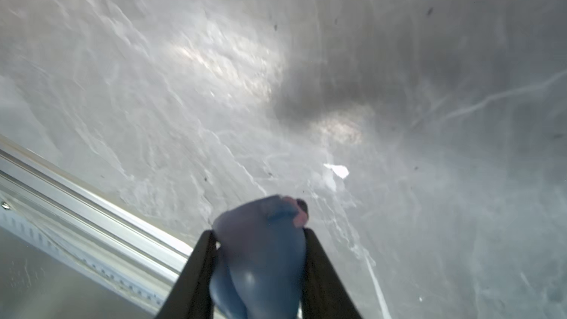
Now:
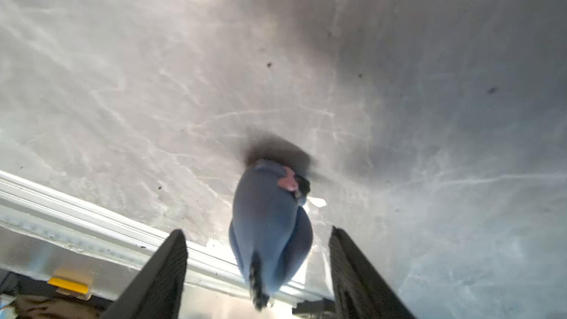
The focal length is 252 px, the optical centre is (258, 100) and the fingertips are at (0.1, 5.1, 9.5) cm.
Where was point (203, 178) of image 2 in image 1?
[240, 158]
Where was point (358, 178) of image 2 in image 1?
[366, 129]
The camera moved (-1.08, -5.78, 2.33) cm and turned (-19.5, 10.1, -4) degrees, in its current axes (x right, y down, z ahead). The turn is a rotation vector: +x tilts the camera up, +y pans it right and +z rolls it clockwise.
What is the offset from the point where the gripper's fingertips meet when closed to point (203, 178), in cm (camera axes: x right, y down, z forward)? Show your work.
In image 1: (240, 158)
Lens distortion: small
Without the rotation = (240, 158) rotated by (19.5, -10.1, 4) degrees = (194, 68)
Disparity in y = 68 − 178 = -110 px
Pixels from centre = 68 − 100 = -32 px
Depth = (focal length × move down − pixels from centre × move ahead) ÷ disparity = (252 × (-5.78) − (-32) × 2.33) ÷ (-110) = (-1456.56 − (-74.56)) ÷ (-110) = -1382 ÷ (-110) = 12.6 cm
Right of the camera ≈ -2.7 cm
Down from the camera ≈ 3.6 cm
Offset = (right, down, depth) − fingertips = (-2.7, 3.6, 12.6) − (0.1, 5.1, 9.5) = (-2.8, -1.5, 3.1) cm
Between the fingers? no
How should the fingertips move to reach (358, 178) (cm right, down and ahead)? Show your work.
In image 1: (366, 129)
Lens distortion: small
Without the rotation = (366, 129) rotated by (19.5, -10.1, 4) degrees = (318, 49)
Disparity in y = 49 − 178 = -129 px
Pixels from centre = 49 − 100 = -51 px
Depth = (focal length × move down − pixels from centre × move ahead) ÷ disparity = (252 × (-5.78) − (-51) × 2.33) ÷ (-129) = (-1456.56 − (-118.83)) ÷ (-129) = -1337.73 ÷ (-129) = 10.4 cm
Right of the camera ≈ 4.1 cm
Down from the camera ≈ 3.0 cm
Offset = (right, down, depth) − fingertips = (4.1, 3.0, 10.4) − (0.1, 5.1, 9.5) = (4.0, -2.1, 0.9) cm
Between the fingers? no
